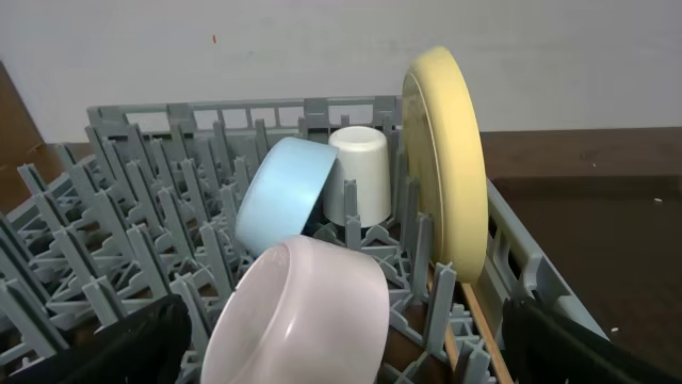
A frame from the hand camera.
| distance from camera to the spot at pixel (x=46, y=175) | 20.7 in |
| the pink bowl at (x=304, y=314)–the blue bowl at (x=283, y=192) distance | 4.6 in |
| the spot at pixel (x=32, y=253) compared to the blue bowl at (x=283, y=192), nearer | The blue bowl at (x=283, y=192) |
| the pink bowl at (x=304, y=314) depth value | 6.1 in |
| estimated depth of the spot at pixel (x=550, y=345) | 2.9 in |
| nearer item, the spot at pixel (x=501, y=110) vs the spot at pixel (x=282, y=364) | The spot at pixel (x=282, y=364) |
